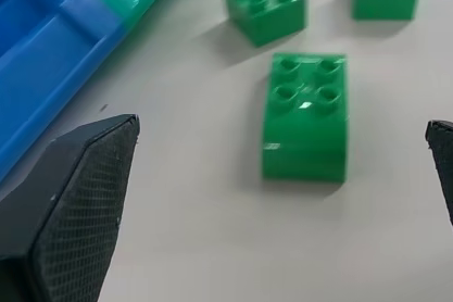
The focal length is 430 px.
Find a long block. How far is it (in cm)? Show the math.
Position in the image: (305, 116)
Opposite edges: (264, 115), (347, 119)
Size in the image = sqrt((347 - 264)^2 + (119 - 115)^2) = 83 px
True size ≈ 2.9 cm
Depth = focal length * true size / size in the image = 430 * 2.9 / 83 = 15.0 cm
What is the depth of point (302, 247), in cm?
14.4
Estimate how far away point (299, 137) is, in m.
0.15
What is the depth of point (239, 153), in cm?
17.6
